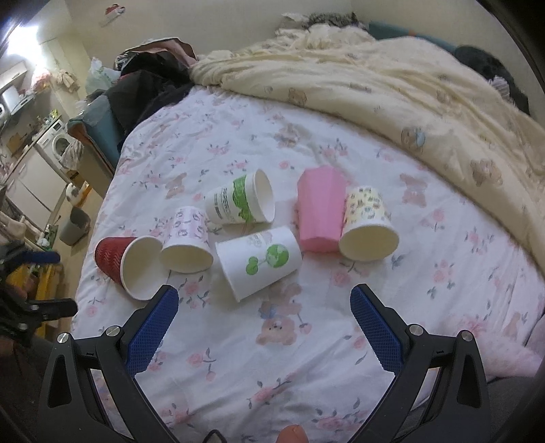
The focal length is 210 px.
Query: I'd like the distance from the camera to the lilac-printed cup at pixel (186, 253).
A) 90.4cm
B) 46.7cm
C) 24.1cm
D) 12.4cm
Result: C
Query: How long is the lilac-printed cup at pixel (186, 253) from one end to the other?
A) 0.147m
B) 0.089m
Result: B
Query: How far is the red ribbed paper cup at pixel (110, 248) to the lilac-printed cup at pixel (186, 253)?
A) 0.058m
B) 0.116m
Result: B
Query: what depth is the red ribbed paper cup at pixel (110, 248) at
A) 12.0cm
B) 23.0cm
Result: B
